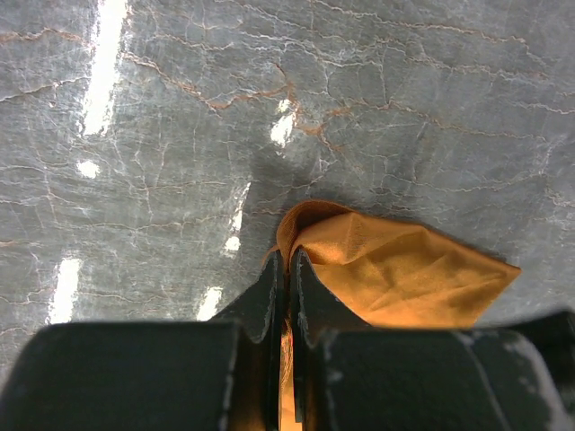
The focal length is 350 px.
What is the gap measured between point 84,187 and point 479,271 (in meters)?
0.253

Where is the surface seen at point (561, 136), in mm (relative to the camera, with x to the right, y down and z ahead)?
(163, -49, 211)

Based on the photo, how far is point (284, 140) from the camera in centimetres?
18.1

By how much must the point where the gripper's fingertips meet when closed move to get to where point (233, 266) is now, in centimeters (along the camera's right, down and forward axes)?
(-3.5, 1.2, 6.6)

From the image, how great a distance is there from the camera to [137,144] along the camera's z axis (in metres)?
0.168

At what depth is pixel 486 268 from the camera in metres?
0.248

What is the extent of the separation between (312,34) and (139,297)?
17.7 cm

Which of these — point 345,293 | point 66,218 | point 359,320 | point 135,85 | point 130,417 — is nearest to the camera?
point 130,417

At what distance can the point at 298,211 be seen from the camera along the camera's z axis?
0.652 ft

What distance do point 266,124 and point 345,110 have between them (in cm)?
4.1

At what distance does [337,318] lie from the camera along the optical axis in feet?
0.268

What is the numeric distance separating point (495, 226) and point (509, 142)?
2.41 inches

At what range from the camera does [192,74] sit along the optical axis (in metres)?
0.157

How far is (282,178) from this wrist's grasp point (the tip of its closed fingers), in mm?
58

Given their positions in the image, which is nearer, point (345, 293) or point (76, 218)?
point (76, 218)

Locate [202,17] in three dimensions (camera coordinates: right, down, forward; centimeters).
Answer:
(-3.8, -8.4, 14.7)

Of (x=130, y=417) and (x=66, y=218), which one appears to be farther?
(x=66, y=218)

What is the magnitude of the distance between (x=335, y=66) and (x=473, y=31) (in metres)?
0.070

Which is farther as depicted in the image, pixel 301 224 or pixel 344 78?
pixel 301 224

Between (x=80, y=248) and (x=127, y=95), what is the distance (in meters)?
0.090

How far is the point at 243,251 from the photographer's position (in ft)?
0.693

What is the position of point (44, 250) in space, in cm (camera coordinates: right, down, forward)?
(-13.4, 1.8, 18.8)

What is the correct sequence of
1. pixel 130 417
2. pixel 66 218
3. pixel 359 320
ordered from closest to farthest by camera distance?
pixel 130 417 < pixel 359 320 < pixel 66 218

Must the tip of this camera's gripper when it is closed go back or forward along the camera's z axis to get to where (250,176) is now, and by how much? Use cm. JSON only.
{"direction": "forward", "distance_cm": 3.8}

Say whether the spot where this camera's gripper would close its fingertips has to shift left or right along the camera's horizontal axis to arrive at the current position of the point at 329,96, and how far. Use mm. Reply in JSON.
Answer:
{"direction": "right", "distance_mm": 20}

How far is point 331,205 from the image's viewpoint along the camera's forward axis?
0.663ft

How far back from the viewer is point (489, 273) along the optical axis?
25.0 centimetres
